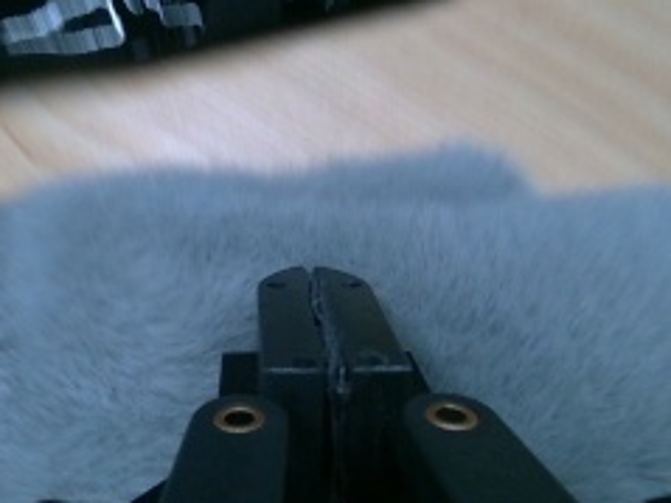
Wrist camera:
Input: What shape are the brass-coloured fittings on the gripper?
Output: The brass-coloured fittings are round rings.
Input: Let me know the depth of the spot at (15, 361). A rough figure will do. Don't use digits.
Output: Eleven centimetres.
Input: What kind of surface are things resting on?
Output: A light wooden surface
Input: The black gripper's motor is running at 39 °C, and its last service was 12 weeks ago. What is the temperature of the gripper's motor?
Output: The gripper's motor is at 39 °C.
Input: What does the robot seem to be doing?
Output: The gripper seems to be handling, or about to handle, a soft, fuzzy blue-grey fabric item.
